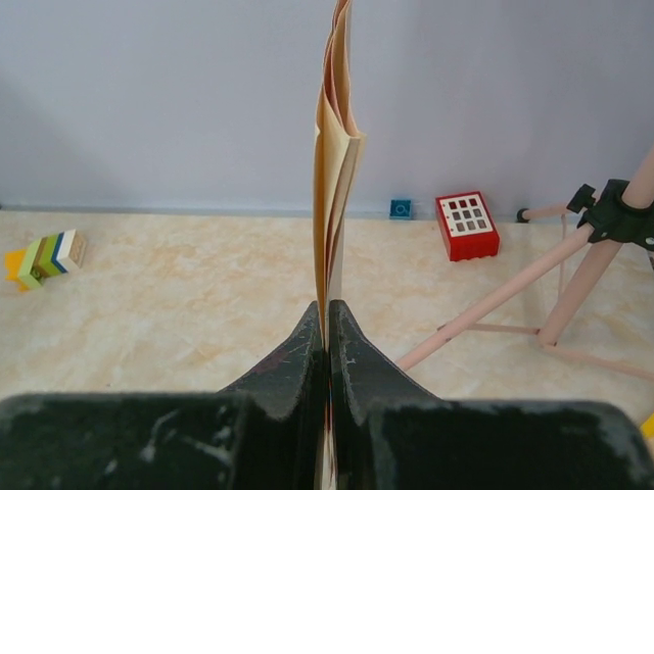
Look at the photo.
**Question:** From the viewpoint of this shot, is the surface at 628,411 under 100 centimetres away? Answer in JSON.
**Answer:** {"estimate": true}

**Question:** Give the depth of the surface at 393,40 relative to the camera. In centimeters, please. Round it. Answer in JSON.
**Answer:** {"estimate_cm": 51}

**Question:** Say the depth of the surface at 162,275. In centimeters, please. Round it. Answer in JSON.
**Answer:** {"estimate_cm": 67}

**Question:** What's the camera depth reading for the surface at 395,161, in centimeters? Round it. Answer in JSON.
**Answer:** {"estimate_cm": 63}

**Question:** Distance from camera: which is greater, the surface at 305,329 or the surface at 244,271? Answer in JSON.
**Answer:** {"estimate": "surface at 244,271"}

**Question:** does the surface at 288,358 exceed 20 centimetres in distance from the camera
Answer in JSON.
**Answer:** {"estimate": false}

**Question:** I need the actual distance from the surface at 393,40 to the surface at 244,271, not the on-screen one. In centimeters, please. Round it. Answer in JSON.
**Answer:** {"estimate_cm": 37}

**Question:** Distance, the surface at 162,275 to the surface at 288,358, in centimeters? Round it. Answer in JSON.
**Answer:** {"estimate_cm": 62}

